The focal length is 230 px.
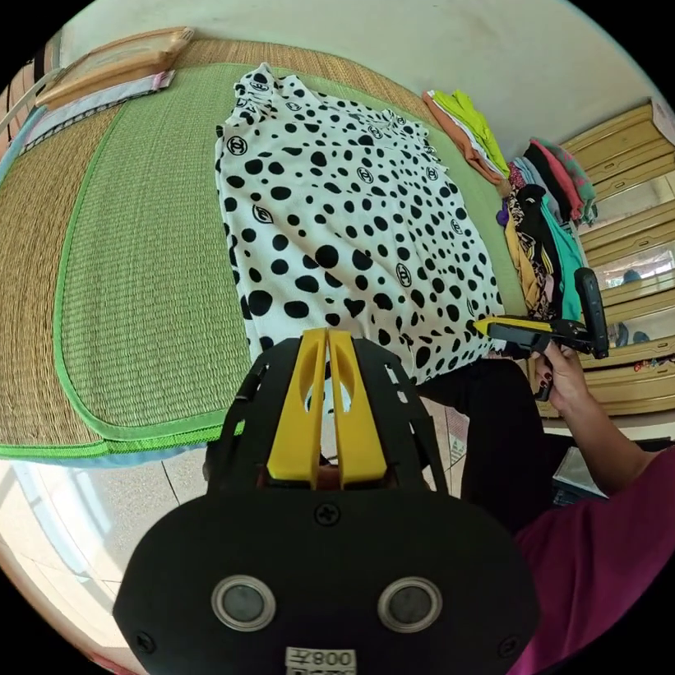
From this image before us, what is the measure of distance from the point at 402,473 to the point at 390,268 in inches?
10.98

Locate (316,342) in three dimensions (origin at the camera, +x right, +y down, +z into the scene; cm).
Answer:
(-1.0, 0.2, 11.4)

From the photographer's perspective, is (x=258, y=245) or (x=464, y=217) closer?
(x=258, y=245)

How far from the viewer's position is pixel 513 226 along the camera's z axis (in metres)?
0.55

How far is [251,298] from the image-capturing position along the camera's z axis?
8.07 inches

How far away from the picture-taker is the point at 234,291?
0.668 feet

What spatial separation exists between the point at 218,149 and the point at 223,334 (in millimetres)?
243

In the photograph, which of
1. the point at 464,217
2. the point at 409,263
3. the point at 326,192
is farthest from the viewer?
the point at 464,217

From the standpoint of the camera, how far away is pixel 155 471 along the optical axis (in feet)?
1.56

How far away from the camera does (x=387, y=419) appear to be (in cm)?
7.7

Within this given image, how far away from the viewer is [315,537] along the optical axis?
0.04 m

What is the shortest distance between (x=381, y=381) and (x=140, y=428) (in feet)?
0.66

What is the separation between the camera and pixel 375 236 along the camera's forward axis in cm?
30.1

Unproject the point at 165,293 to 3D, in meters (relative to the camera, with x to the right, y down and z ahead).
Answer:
(-0.156, -0.041, 0.174)

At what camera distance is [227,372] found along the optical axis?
0.611ft

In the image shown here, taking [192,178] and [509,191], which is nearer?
[192,178]

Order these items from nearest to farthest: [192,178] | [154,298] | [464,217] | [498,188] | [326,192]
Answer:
1. [154,298]
2. [192,178]
3. [326,192]
4. [464,217]
5. [498,188]

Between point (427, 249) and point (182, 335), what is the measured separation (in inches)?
14.36

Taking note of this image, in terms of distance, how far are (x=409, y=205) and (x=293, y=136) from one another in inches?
8.68

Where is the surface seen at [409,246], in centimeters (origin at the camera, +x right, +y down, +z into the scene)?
(10.8, -13.7, 32.3)

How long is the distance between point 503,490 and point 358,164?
1.979ft

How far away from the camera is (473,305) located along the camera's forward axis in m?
0.37

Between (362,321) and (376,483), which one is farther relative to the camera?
(362,321)
